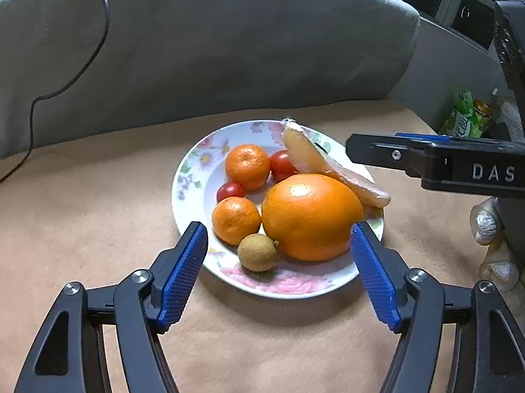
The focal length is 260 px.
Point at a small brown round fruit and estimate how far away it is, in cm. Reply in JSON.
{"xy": [257, 254], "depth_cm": 15.1}
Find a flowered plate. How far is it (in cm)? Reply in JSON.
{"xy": [200, 176], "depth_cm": 21.2}
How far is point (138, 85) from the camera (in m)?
0.23
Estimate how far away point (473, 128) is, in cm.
55.6
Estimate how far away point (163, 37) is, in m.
0.21
